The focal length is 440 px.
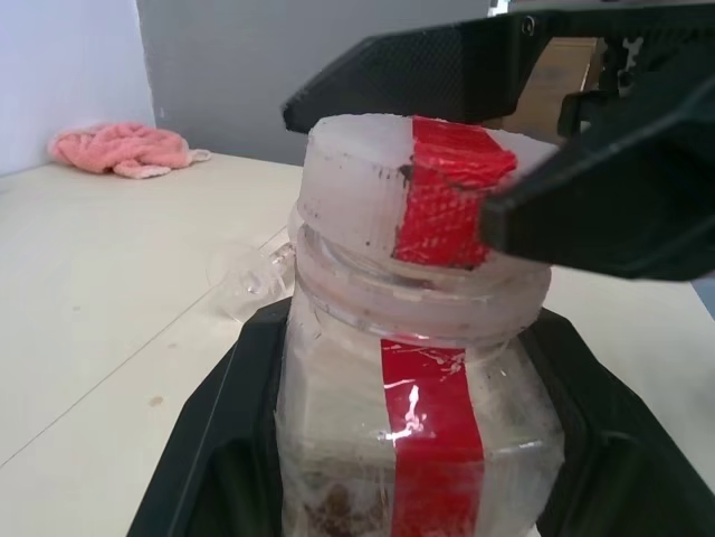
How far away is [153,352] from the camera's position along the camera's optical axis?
29.1 cm

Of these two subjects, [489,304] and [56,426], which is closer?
[489,304]

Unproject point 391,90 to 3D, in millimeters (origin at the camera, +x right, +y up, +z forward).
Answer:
(7, 38, 92)

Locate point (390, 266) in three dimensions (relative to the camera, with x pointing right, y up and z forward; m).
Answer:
(0.004, 0.001, 0.058)

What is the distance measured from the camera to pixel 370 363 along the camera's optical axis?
2.47 inches

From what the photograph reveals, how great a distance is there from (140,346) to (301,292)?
0.269 m

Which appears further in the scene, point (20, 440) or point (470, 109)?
point (20, 440)

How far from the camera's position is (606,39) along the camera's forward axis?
0.350 feet

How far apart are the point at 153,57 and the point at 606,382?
2.906 feet

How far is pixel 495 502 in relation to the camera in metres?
0.061

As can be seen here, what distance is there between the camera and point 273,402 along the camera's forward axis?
0.205 ft

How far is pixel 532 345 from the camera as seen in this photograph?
0.228ft

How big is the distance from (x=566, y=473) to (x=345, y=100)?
0.244 ft

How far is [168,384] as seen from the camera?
0.877 feet

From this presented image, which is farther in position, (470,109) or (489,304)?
(470,109)

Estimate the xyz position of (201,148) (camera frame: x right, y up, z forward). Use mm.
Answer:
(-290, 231, 827)

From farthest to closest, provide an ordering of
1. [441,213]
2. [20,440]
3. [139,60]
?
[139,60]
[20,440]
[441,213]

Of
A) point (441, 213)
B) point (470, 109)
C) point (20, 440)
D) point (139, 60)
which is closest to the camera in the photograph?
point (441, 213)

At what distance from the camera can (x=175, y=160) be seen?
641 millimetres

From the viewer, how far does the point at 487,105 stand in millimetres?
106

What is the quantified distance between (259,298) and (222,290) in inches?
1.35

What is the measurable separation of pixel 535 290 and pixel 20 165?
2.441 ft

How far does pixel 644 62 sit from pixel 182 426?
0.120m
